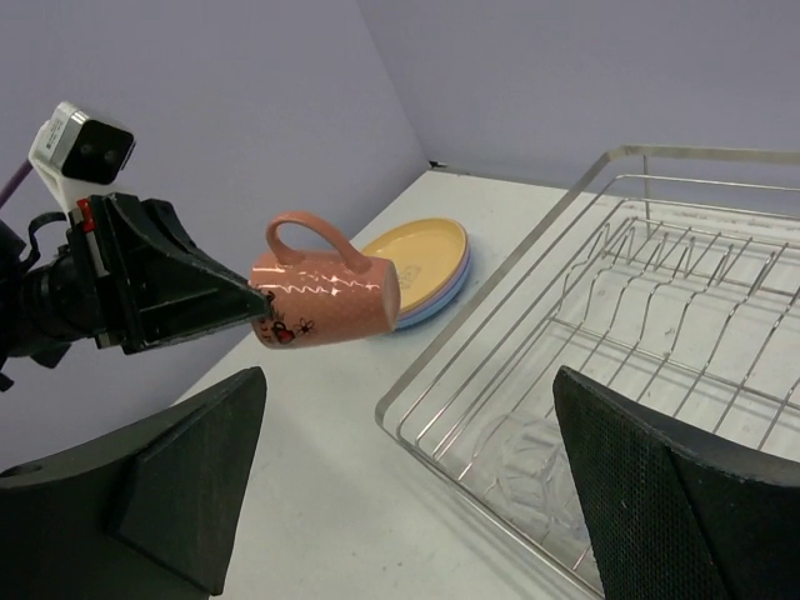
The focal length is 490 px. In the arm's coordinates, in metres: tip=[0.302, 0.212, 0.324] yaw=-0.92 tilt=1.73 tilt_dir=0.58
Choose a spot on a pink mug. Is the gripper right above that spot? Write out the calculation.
Pink mug: pixel (331, 296)
Going straight down, the gripper lands: below the image
Gap right in the image ~ -0.078 m
Gap up in the image ~ 0.136 m
Image right, in the arm's axes = (cos(yaw), sin(yaw)) = (cos(-0.92), sin(-0.92)) = (0.606, -0.796)
Image up, in the arm's axes = (-sin(yaw), cos(yaw)) = (0.796, 0.606)
Move = gap right * image right + gap up * image up = -0.078 * (0.606, -0.796) + 0.136 * (0.796, 0.606) = (0.061, 0.145) m
Goal = tip + move = (0.302, 0.212) + (0.061, 0.145) = (0.363, 0.357) m
Distance to move = sqrt(0.061**2 + 0.145**2) = 0.157 m
Lined up (within 0.02 m)? 0.157 >= 0.02, so no
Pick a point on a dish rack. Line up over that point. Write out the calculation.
Dish rack: pixel (654, 293)
Going straight down, the gripper lands: below the image
Gap right in the image ~ 0.148 m
Gap up in the image ~ 0.301 m
Image right, in the arm's axes = (cos(yaw), sin(yaw)) = (cos(-0.92), sin(-0.92)) = (0.606, -0.796)
Image up, in the arm's axes = (-sin(yaw), cos(yaw)) = (0.796, 0.606)
Move = gap right * image right + gap up * image up = 0.148 * (0.606, -0.796) + 0.301 * (0.796, 0.606) = (0.329, 0.065) m
Goal = tip + move = (0.302, 0.212) + (0.329, 0.065) = (0.631, 0.277) m
Distance to move = sqrt(0.329**2 + 0.065**2) = 0.335 m
Lined up to begin with (within 0.02 m)? 0.335 >= 0.02, so no
